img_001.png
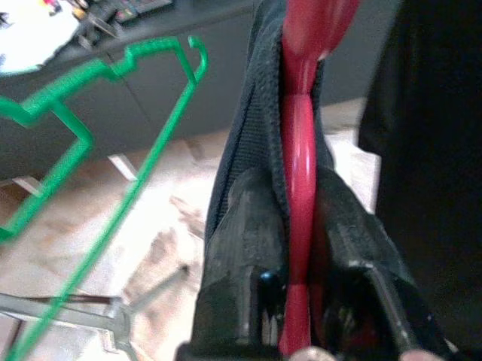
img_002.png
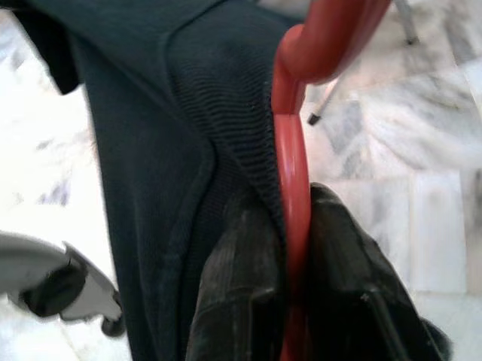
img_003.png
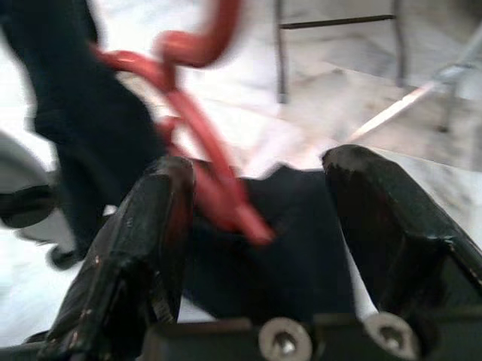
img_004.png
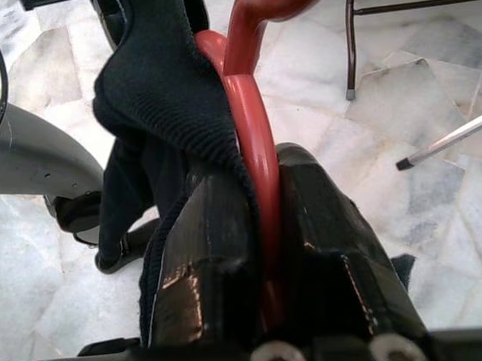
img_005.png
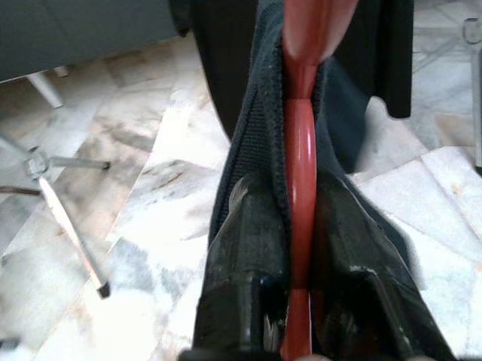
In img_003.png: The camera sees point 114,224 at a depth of 6 cm.
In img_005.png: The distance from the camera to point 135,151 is 110 cm.
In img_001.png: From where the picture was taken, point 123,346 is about 55 cm away.
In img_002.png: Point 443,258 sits 74 cm from the camera.
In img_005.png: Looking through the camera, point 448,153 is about 93 cm away.
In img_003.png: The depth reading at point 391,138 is 99 cm.
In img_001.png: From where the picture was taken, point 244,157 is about 9 cm away.
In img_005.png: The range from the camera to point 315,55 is 6 cm.
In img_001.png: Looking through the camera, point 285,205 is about 7 cm away.
